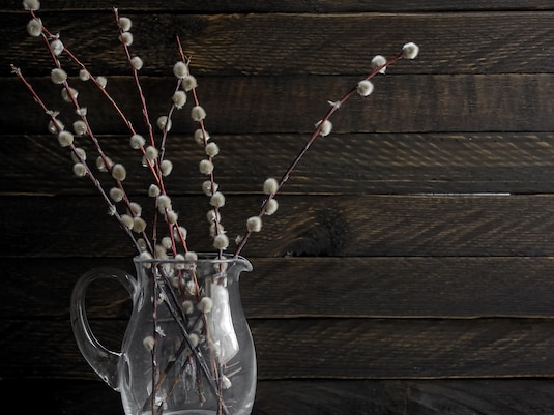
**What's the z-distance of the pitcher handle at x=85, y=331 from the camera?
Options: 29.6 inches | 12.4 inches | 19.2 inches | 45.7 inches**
45.7 inches

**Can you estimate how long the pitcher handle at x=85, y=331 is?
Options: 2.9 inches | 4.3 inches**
4.3 inches

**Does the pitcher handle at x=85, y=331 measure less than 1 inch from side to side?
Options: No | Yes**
No

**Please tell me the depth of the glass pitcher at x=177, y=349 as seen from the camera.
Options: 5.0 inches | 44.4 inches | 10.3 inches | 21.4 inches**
44.4 inches

